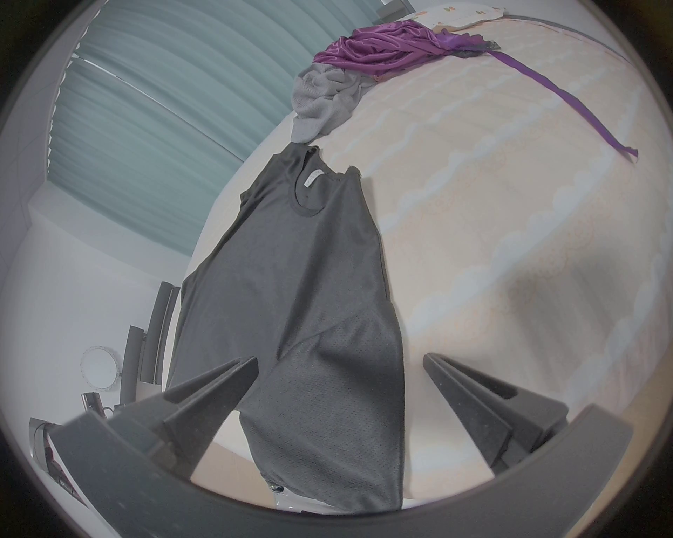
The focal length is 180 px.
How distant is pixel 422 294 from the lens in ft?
0.326

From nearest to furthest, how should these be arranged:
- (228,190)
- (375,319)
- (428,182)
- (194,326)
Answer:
(375,319) < (428,182) < (194,326) < (228,190)

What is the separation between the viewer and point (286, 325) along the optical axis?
0.476 feet

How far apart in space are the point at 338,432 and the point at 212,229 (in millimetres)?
850

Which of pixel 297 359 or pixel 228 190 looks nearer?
pixel 297 359

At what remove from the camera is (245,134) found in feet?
3.861

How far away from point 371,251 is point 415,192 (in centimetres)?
5.9

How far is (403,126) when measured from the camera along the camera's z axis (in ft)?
0.553

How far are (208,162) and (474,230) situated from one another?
1949mm

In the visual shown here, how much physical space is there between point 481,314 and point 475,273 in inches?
0.88

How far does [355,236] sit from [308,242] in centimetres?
5.6

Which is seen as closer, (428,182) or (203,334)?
(428,182)

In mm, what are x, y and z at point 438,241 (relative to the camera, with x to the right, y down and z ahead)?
(64, -17, 105)

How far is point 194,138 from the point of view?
106.7 cm

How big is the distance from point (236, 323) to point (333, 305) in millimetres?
164

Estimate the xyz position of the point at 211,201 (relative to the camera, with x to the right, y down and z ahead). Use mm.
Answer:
(-1315, -703, 1612)

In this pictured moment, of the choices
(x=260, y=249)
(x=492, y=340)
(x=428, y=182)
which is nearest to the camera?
(x=492, y=340)

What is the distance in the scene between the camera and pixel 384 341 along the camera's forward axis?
9.4 cm

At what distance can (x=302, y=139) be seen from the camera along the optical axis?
31.3 cm

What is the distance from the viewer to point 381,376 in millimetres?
88

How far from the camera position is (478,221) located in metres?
0.091

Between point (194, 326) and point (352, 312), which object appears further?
point (194, 326)

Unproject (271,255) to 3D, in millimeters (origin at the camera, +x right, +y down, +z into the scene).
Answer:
(-83, -17, 223)
